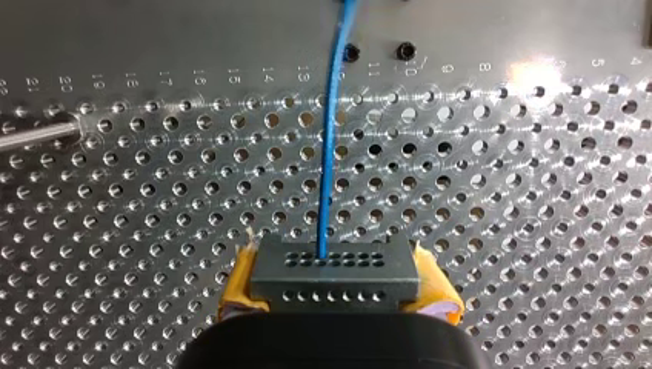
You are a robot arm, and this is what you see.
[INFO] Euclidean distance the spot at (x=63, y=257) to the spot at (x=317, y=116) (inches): 7.5
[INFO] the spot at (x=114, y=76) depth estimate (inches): 10.6
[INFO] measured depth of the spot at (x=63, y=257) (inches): 11.9
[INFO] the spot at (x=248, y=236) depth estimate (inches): 11.5
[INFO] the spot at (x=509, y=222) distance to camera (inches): 11.0
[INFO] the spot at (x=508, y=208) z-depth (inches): 11.0
